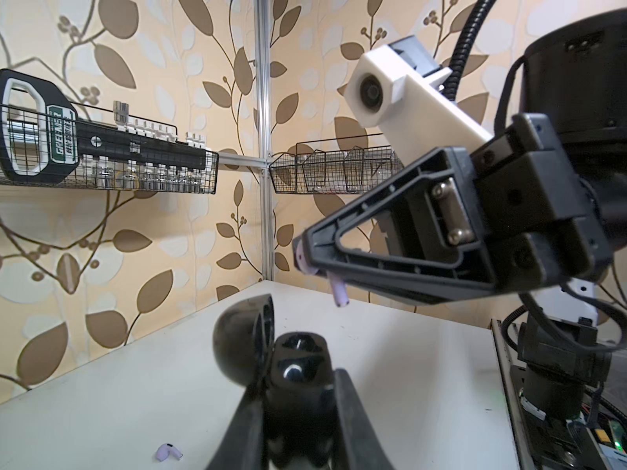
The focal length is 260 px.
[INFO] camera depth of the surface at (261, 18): 0.896 metres.
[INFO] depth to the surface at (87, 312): 0.524 metres.
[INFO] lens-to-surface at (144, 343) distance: 0.577 metres.
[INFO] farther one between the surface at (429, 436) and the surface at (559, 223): The surface at (429, 436).
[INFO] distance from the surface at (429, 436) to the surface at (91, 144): 0.638 metres.
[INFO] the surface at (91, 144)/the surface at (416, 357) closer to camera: The surface at (91, 144).
